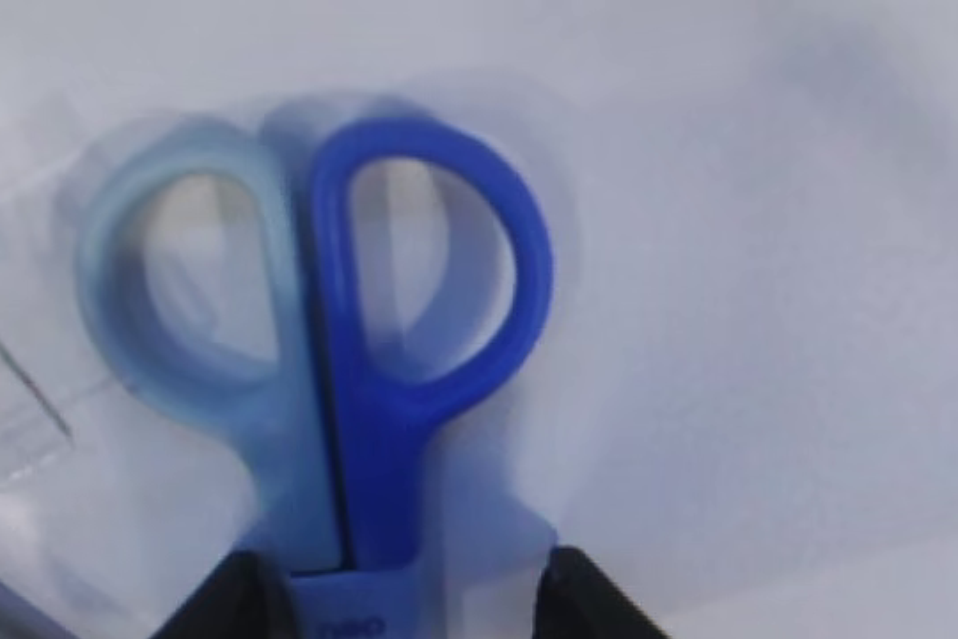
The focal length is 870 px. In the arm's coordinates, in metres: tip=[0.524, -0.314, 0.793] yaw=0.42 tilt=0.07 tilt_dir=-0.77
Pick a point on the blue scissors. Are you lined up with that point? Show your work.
Blue scissors: at (350, 444)
Where the gripper would land: (397, 575)
Gap right in the picture ≈ -0.006 m
Gap up in the picture ≈ 0.025 m
Picture right, in the arm's axes = (cos(yaw), sin(yaw)) = (cos(0.42), sin(0.42)) = (0.913, 0.408)
Picture up, in the arm's axes = (-sin(yaw), cos(yaw)) = (-0.408, 0.913)
Move = gap right × picture right + gap up × picture up = -0.006 × (0.913, 0.408) + 0.025 × (-0.408, 0.913) = (-0.016, 0.020) m
New position = tip + move = (0.524, -0.314) + (-0.016, 0.020) = (0.508, -0.294) m
Distance to move = √((-0.016)² + 0.020²) = 0.026 m
Lined up (within 0.02 m)? 0.026 ≥ 0.02, so no
